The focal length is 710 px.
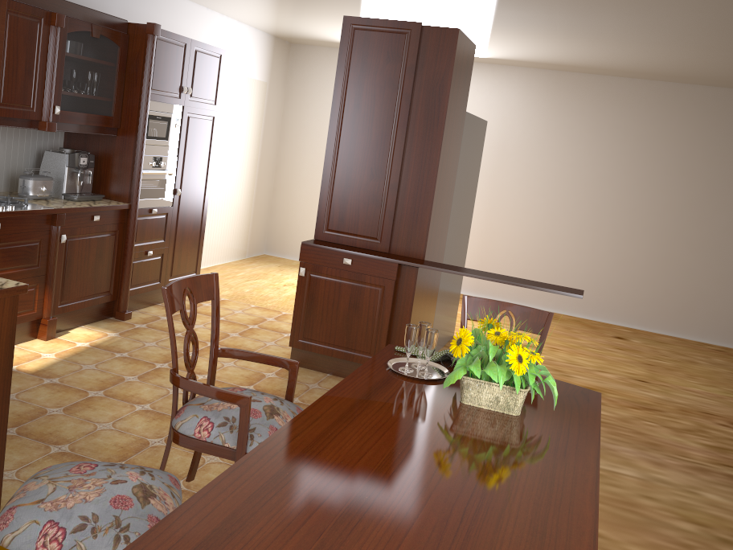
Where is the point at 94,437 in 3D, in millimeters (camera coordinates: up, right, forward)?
(-713, -1204, 3223)

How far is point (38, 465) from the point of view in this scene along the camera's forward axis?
2.92 m

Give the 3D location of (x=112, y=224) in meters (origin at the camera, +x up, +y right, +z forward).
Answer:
(0.34, -1.70, 4.77)

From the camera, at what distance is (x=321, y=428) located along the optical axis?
1.75m

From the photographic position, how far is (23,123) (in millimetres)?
4050

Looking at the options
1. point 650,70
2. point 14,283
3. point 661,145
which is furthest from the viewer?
point 661,145

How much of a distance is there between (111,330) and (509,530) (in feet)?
12.7

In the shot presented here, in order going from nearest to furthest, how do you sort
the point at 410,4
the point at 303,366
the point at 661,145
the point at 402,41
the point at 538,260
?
the point at 402,41 → the point at 303,366 → the point at 410,4 → the point at 661,145 → the point at 538,260

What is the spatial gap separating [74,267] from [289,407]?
274 cm

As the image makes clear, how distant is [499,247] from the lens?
7.51m

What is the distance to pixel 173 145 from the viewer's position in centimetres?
524

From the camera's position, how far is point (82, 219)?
4.48 meters

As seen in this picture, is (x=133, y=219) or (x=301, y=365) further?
(x=133, y=219)

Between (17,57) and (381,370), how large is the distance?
2967 mm

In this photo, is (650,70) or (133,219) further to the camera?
(650,70)

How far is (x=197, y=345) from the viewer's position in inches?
93.3

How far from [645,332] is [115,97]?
531cm

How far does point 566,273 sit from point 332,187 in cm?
371

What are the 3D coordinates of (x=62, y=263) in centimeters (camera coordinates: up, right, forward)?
(7, -187, 440)

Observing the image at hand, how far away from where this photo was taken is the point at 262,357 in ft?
8.13

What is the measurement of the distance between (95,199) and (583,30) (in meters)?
3.55

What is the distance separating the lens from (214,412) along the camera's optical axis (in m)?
2.21
